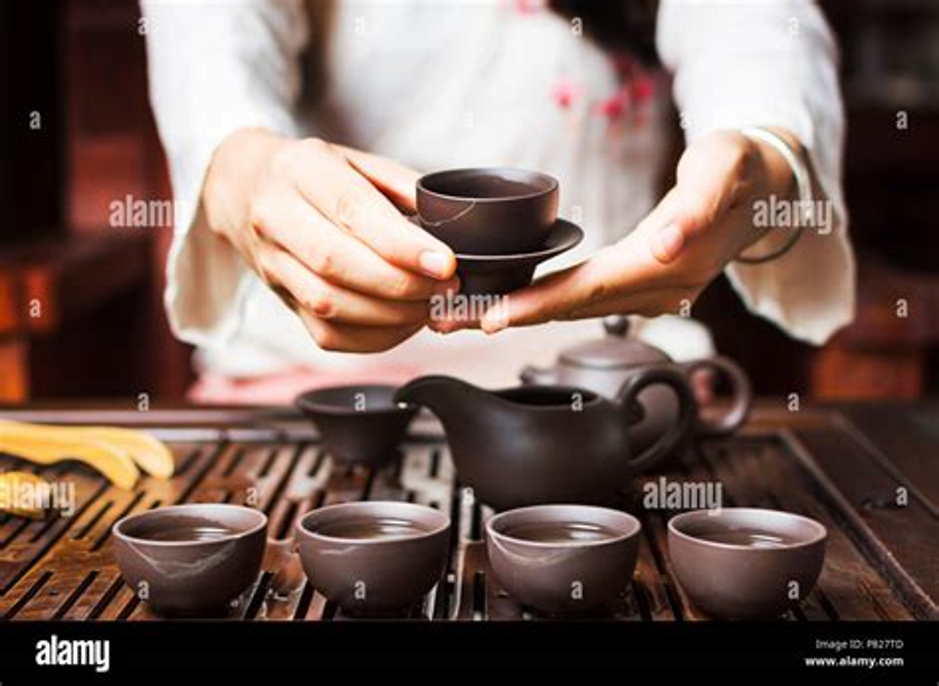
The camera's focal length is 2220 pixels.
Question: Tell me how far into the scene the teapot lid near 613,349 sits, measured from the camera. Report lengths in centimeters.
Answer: 113.1 cm

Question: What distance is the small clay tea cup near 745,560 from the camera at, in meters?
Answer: 0.892 m

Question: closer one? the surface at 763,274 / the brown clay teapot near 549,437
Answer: the brown clay teapot near 549,437

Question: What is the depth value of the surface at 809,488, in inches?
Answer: 44.1 in

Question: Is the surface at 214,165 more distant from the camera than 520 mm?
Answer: yes

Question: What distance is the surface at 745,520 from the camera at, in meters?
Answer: 0.955 m

